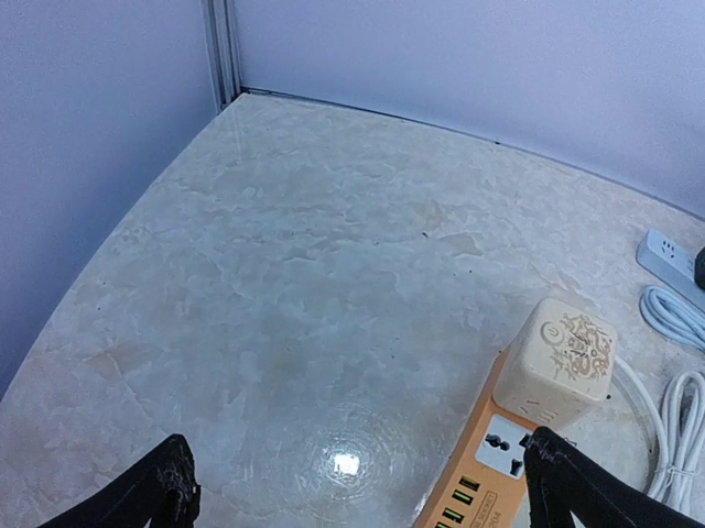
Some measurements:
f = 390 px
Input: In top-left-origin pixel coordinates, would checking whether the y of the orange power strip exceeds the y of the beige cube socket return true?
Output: Yes
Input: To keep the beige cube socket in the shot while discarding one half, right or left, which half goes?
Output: Left
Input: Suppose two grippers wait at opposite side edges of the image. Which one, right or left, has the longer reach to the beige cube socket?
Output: Left
